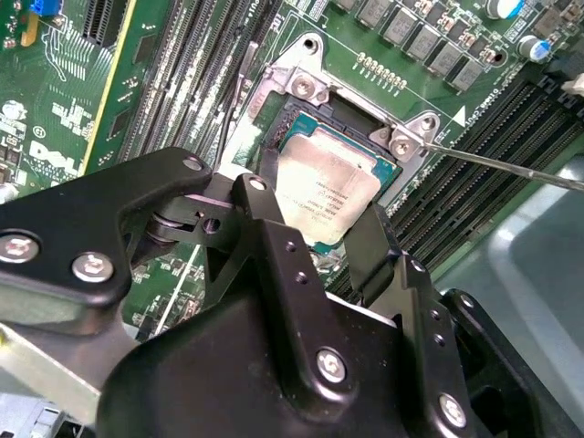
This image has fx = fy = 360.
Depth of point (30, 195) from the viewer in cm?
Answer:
7.0 centimetres
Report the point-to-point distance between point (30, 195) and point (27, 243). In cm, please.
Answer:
1.4 centimetres
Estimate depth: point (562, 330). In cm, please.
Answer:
12.9 centimetres
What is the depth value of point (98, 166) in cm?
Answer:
13.7 centimetres
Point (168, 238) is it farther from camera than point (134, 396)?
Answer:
Yes
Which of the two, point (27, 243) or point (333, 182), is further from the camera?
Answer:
Point (333, 182)
